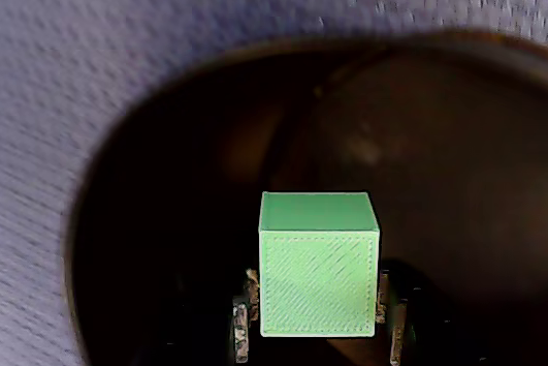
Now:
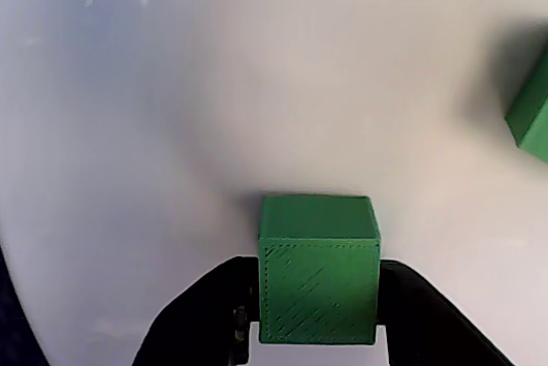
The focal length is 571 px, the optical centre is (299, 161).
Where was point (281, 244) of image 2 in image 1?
moved
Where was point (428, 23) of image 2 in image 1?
out of view
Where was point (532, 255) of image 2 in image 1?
out of view
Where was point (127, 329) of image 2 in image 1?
out of view
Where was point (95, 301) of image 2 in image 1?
out of view
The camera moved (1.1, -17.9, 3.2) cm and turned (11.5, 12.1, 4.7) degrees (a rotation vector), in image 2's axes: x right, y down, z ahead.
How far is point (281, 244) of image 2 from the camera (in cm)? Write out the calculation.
Same point in image 1: it moved, so can't triangulate
Estimated depth ≈ 9.0 cm
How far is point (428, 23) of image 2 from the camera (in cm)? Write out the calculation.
Same point in image 1: out of view, so can't triangulate
Estimated depth ≈ 9.1 cm
